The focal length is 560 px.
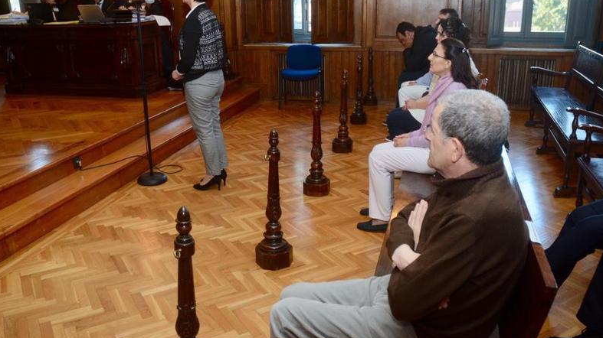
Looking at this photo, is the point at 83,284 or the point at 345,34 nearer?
the point at 83,284

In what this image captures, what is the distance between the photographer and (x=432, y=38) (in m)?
6.30

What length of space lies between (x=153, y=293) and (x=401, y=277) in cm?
183

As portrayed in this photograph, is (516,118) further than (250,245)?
Yes

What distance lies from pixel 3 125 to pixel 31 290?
3110 mm

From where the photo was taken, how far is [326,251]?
3539 mm

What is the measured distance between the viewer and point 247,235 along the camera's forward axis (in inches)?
149

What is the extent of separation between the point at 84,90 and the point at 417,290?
6.33m

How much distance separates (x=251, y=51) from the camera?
28.2 ft

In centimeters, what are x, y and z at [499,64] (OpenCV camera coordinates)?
(271, -143, 766)

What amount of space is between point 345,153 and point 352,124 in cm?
139

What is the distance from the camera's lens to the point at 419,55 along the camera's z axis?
6365 millimetres

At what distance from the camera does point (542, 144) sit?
587 cm

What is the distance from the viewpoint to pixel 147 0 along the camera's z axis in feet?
14.1

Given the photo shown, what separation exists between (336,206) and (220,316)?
1.67 metres

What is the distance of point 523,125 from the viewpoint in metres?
6.91

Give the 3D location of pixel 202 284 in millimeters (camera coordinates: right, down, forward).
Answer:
(-558, 655, 3145)

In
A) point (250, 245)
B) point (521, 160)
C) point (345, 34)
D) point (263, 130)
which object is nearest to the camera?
point (250, 245)

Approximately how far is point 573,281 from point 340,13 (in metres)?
5.90

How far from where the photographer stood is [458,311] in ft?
5.22

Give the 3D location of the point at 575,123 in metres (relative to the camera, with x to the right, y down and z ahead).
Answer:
(2.09, -0.35, 4.27)

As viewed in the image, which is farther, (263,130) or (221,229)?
(263,130)

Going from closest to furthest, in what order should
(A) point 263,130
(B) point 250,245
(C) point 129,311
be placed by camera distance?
(C) point 129,311, (B) point 250,245, (A) point 263,130
